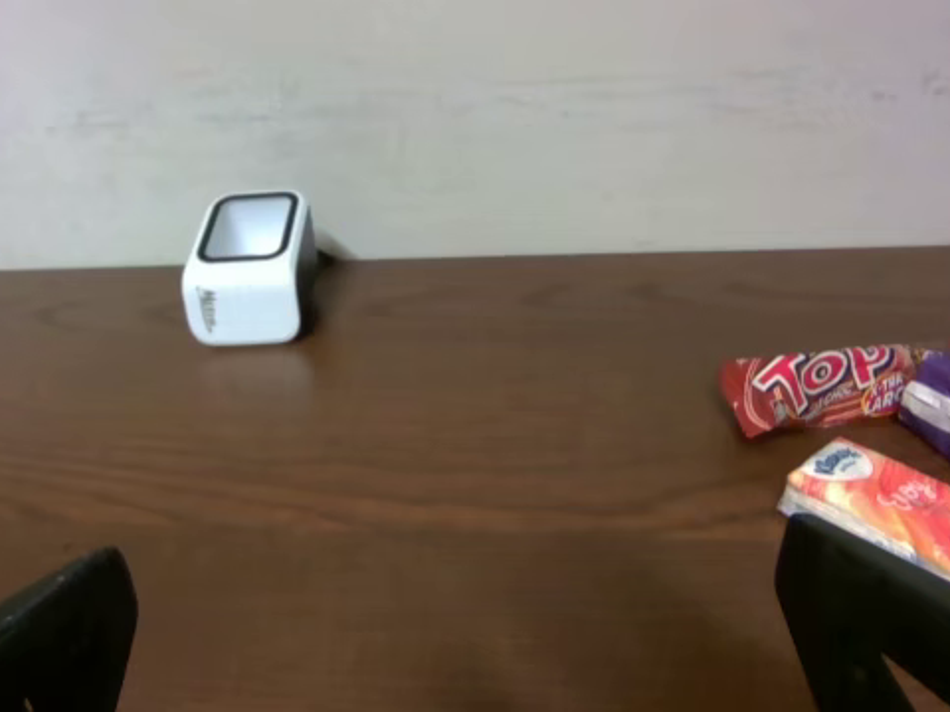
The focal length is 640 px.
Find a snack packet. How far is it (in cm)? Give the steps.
Pixel: (822, 388)
Endpoints: (728, 399), (905, 382)
Apparent size = sqrt((905 - 728)**2 + (399 - 382)**2) = 178 px
Actual size ~ 9.8 cm
Depth = focal length * actual size / apparent size = 640 * 9.8 / 178 = 35.2 cm
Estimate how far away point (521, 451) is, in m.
0.371
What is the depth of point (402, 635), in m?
0.272
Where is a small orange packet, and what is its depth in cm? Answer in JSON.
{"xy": [857, 487], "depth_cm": 28.6}
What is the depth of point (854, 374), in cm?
35.0
